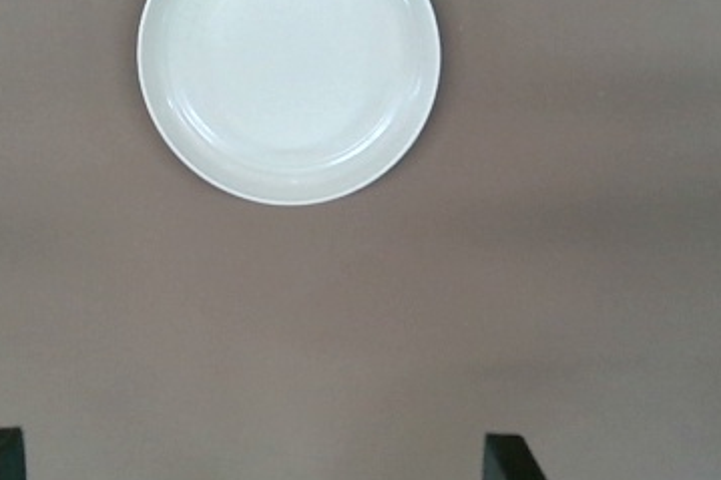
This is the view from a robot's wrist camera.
The image puts the beige plate at (290, 57) at a depth of 52.9 centimeters.
